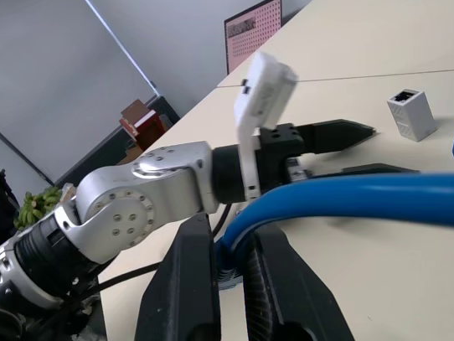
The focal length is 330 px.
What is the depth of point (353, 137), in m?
0.284
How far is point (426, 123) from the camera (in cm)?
24.2
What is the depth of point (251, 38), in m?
1.079
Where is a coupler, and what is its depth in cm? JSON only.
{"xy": [412, 112], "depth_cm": 23.9}
